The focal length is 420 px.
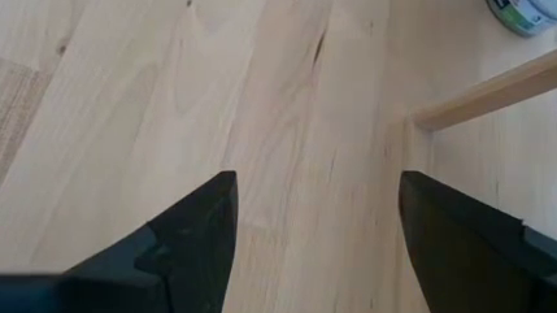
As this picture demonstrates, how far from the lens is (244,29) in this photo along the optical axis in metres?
0.259

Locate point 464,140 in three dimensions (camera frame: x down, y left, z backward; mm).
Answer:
(-12, -138, -315)

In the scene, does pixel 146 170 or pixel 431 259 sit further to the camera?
pixel 146 170

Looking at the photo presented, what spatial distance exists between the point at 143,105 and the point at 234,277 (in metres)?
0.101

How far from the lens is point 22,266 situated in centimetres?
18.4

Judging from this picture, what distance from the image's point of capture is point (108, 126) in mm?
212

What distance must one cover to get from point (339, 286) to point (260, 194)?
0.069m

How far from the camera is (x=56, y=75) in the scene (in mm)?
207

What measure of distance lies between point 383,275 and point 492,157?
139mm

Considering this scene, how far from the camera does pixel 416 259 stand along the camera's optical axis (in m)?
0.101

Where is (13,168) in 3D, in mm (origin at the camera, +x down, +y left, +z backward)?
(5, 121, -191)

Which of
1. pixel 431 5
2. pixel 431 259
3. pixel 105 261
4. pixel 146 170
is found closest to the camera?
pixel 105 261

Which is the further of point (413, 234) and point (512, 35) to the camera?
point (512, 35)

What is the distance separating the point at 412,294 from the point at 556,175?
0.184m

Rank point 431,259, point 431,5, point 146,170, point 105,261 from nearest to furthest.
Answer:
point 105,261
point 431,259
point 146,170
point 431,5

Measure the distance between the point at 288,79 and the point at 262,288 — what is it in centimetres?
12.4

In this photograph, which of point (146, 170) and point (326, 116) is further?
point (326, 116)

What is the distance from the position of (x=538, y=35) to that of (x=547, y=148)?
11.3 centimetres

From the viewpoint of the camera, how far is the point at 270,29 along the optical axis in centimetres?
26.7

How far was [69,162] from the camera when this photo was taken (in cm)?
20.1

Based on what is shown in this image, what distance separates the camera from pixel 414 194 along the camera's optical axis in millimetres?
99

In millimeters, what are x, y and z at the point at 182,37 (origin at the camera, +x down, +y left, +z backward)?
(-69, 56, -241)

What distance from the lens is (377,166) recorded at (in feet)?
0.906
